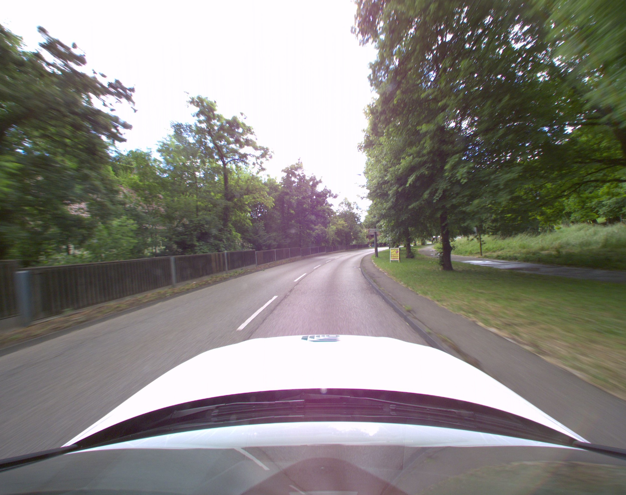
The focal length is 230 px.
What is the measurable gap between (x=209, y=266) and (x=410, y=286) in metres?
8.51

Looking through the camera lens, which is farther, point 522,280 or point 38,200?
point 522,280

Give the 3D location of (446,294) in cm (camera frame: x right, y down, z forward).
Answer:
(322, 120, 583)

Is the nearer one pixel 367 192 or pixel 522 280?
pixel 522 280

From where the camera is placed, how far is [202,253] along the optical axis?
1181 centimetres

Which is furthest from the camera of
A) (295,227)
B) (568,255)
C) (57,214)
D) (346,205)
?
(346,205)

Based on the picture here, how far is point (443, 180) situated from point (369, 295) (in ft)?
16.2

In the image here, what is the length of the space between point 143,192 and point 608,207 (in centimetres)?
4443

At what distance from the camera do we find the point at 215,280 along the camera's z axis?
10477 mm

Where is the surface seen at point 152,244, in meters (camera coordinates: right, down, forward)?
(-10.82, -0.09, 15.38)

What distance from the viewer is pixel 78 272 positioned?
5.26 meters

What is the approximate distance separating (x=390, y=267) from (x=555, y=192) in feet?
40.5

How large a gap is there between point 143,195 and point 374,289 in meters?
16.1

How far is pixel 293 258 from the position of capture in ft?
80.7

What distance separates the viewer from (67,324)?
454cm

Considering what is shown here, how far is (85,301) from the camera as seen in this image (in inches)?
210

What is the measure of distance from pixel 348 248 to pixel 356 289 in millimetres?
44312

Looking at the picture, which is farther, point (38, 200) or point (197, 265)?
point (197, 265)

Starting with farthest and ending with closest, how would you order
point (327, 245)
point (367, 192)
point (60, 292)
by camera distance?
1. point (327, 245)
2. point (367, 192)
3. point (60, 292)

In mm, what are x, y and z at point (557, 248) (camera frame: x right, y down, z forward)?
(16967, 157, 16528)

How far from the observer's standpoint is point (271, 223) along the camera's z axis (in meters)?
31.2

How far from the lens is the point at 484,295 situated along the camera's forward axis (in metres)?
5.45

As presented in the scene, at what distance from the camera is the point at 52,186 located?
6.88m
